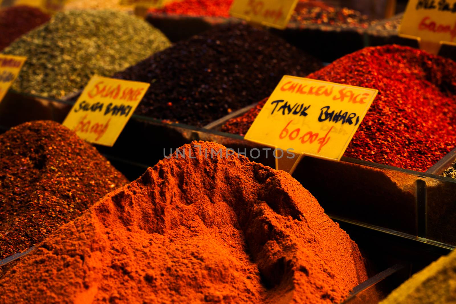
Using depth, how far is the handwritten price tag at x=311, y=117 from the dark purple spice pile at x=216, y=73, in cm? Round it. 29 cm
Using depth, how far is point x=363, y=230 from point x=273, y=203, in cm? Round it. 12 cm
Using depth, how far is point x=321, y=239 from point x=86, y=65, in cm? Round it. 67 cm
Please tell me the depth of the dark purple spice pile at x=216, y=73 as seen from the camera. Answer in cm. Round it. 103 cm
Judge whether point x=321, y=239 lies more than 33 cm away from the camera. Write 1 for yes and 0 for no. 1
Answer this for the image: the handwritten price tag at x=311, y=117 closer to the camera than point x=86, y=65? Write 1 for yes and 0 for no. 1
